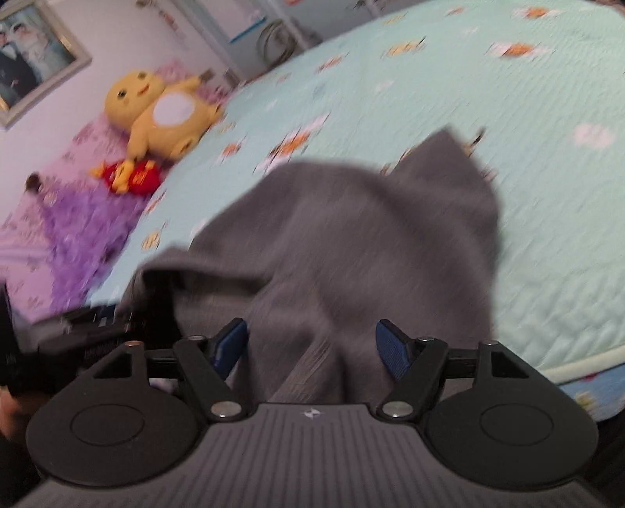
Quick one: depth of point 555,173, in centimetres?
The depth is 20.8 cm.
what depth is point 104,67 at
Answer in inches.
47.1 in.
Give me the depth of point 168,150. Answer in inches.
Somewhere near 48.1 in.
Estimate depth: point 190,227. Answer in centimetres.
Somewhere near 61.8 cm.
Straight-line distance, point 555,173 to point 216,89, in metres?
2.300 m
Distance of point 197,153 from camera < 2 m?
yes
